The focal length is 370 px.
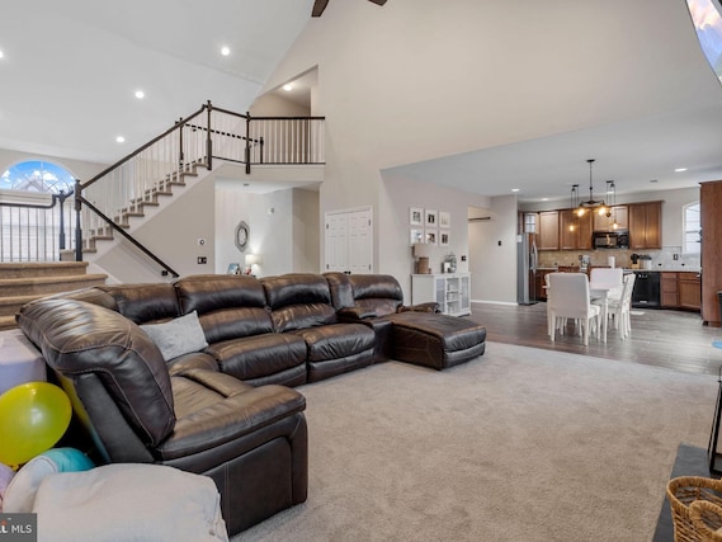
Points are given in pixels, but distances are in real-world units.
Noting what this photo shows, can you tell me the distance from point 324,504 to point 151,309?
88.5 inches

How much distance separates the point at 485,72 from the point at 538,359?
12.6 ft

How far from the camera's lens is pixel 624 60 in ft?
13.5

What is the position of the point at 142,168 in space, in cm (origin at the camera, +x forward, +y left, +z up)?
(796, 470, 221)

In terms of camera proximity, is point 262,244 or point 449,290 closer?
point 449,290

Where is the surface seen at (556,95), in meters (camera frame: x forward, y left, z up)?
(4.58, -2.37, 2.13)

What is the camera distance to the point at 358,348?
12.7ft

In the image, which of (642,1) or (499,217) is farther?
(499,217)

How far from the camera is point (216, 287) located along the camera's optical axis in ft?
11.8

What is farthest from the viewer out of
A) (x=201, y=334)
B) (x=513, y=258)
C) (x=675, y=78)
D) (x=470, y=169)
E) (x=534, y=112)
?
(x=513, y=258)

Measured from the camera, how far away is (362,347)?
3899mm

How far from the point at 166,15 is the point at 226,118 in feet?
6.81

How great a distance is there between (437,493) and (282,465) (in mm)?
789

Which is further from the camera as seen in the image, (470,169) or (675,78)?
(470,169)

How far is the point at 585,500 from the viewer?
181 centimetres

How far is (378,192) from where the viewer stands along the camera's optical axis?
6506mm

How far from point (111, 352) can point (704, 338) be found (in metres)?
7.21

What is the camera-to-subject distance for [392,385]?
349cm

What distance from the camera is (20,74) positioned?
6.20 m

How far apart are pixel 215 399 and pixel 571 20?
5.43 meters

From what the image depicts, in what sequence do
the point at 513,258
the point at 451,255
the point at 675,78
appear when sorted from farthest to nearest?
the point at 513,258 → the point at 451,255 → the point at 675,78

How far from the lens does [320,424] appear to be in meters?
2.67

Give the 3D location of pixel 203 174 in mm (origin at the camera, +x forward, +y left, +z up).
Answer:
(6562, 2786, 1703)
